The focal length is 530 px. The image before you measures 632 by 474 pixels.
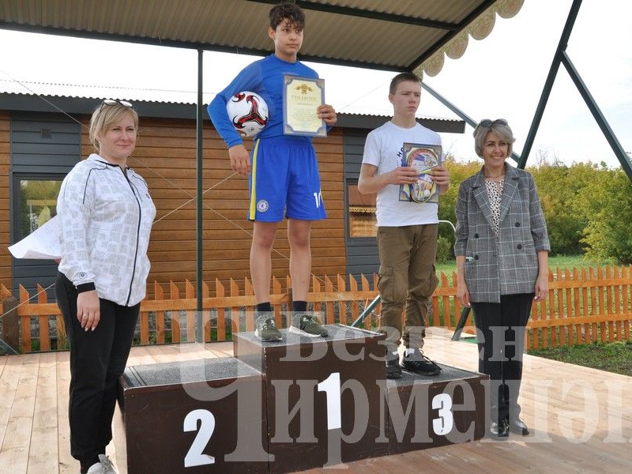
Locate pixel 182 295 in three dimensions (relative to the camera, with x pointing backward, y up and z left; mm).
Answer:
(-8185, -914, 2080)

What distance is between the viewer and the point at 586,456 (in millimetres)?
2495

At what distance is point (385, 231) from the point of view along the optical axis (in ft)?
9.71

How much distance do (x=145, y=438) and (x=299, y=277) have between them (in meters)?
1.16

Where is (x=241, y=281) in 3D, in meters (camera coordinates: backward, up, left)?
(-8.35, -0.70, 1.18)

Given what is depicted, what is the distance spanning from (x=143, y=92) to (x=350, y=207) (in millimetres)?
3856

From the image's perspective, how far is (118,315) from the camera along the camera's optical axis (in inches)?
87.0

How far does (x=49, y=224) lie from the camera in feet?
7.06

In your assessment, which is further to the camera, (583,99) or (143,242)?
(583,99)

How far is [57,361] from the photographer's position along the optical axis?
481cm

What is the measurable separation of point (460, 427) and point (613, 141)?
6.97 feet

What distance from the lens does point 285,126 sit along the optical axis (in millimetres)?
2763

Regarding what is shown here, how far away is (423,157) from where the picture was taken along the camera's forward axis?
2992mm

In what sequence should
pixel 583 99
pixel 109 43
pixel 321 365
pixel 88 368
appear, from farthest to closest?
pixel 109 43 → pixel 583 99 → pixel 321 365 → pixel 88 368

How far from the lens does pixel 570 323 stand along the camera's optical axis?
24.9 ft

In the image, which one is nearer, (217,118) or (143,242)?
(143,242)

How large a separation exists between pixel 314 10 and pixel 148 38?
150 cm

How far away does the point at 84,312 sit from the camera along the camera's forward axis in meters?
1.95

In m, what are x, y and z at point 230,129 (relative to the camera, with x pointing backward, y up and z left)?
(-2.79, 0.57, 0.45)

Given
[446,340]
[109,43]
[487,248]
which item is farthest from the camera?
[446,340]

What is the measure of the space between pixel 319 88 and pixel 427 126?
22.8 feet

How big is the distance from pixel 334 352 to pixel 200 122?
3133mm

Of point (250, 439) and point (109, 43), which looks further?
point (109, 43)
